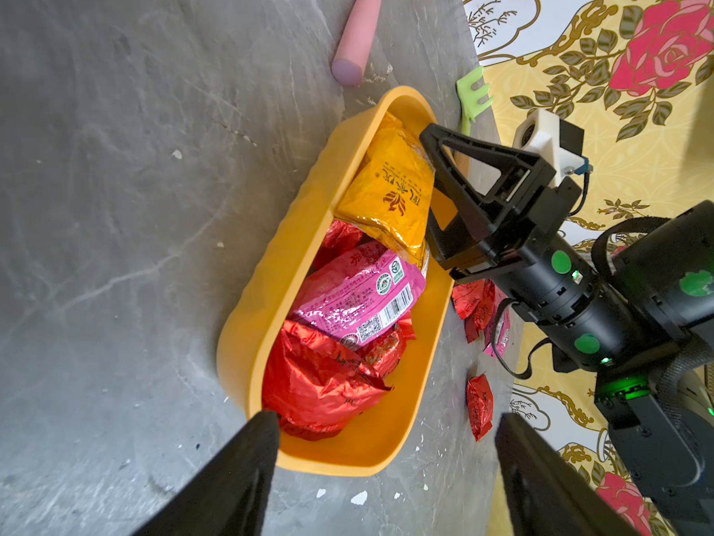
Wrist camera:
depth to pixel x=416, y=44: 32.5 cm
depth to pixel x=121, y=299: 15.6 cm
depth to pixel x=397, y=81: 30.4 cm
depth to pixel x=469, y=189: 18.8 cm
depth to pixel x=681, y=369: 16.9 cm
